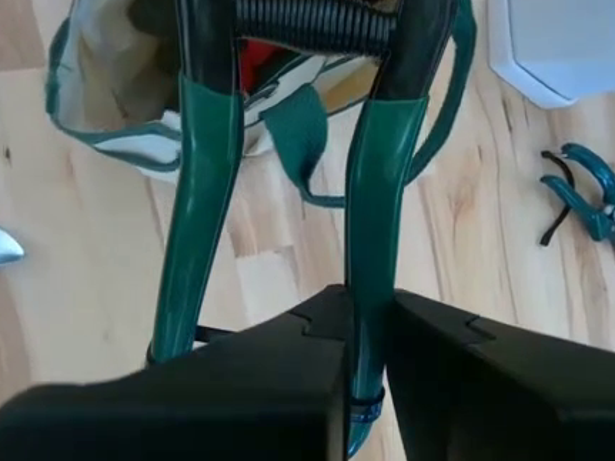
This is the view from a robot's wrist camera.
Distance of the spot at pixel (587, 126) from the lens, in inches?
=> 16.7 in
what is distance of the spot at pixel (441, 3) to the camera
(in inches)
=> 3.0 in
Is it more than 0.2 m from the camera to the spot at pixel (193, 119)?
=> no
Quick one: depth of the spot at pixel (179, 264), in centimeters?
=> 9.6 cm
